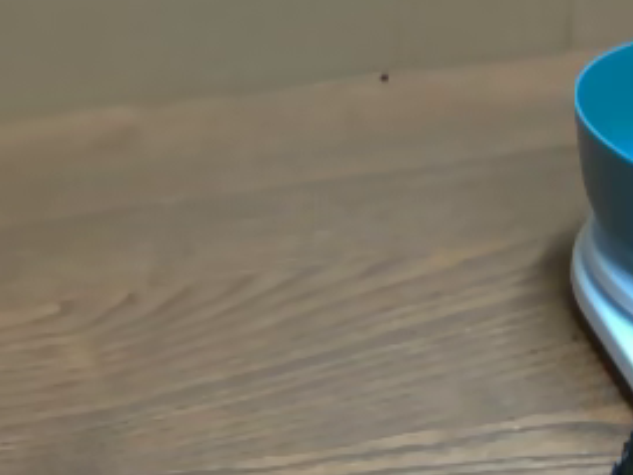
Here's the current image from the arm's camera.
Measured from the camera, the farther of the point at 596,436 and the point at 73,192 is the point at 73,192.
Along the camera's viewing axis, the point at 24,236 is 45cm out.
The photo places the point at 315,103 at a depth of 58cm.
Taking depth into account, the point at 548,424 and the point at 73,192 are 32cm apart.
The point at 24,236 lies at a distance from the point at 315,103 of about 24cm.
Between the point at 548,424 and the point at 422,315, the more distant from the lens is the point at 422,315.
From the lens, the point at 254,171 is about 50cm away.
